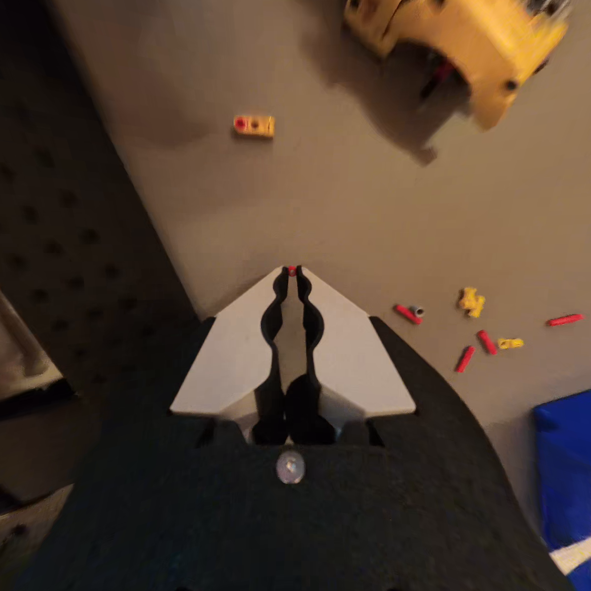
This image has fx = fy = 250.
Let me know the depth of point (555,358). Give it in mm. ~208 millimeters
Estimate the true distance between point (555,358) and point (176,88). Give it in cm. ~33.9 centimeters
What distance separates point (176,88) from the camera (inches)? ~5.5 inches
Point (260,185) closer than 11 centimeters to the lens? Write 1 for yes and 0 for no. 0
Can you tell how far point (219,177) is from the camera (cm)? ~15.5 centimeters
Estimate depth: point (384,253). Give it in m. ~0.175 meters
